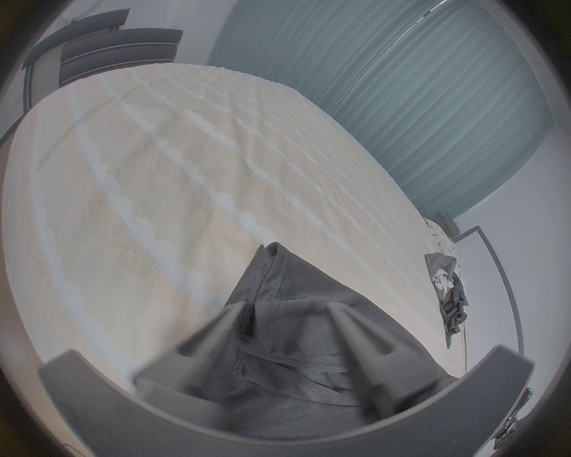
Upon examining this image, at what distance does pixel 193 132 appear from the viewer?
0.17m

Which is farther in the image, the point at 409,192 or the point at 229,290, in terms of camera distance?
the point at 409,192

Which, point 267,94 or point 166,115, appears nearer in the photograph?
point 166,115

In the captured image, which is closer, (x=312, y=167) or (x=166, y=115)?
(x=166, y=115)

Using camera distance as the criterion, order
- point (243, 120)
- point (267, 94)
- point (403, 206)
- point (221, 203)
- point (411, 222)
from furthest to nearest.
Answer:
point (403, 206), point (411, 222), point (267, 94), point (243, 120), point (221, 203)

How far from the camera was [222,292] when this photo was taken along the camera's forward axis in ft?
0.36

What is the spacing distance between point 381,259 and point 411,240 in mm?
360

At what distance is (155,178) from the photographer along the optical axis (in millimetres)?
118

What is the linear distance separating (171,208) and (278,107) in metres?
0.48

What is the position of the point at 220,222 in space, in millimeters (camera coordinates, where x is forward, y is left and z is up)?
(136, 58, 5)

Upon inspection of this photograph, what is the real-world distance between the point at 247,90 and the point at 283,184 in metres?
0.42

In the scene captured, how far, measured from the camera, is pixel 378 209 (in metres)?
0.40

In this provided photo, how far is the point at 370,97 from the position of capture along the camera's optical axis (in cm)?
98.9

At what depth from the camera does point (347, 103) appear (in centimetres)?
110.0

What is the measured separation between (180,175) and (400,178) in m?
1.79

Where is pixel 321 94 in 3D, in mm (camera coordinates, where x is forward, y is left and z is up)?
(1124, -344, 1232)

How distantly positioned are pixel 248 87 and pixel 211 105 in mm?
302

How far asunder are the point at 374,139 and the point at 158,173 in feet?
5.39

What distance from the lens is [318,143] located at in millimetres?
401

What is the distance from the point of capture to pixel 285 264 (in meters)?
0.11

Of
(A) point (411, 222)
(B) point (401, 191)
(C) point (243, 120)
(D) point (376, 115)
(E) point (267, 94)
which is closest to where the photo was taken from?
(C) point (243, 120)

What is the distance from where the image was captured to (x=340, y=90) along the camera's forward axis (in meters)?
1.05

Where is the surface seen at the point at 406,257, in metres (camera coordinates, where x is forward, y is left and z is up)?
(0.360, -0.343, -0.082)
